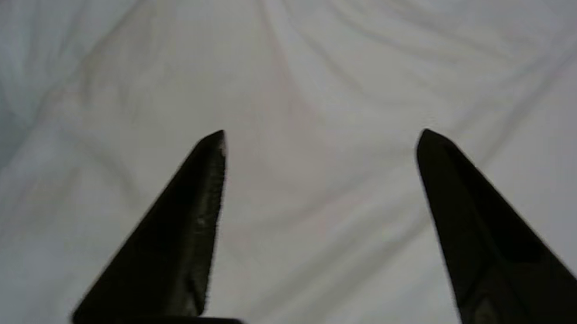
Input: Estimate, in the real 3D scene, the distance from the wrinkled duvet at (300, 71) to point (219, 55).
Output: 3.3 inches.
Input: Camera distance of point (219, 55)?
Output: 10.8 inches.
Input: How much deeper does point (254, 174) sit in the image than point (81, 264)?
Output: 2.2 inches.
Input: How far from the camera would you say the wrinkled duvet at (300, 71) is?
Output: 13.0 inches.
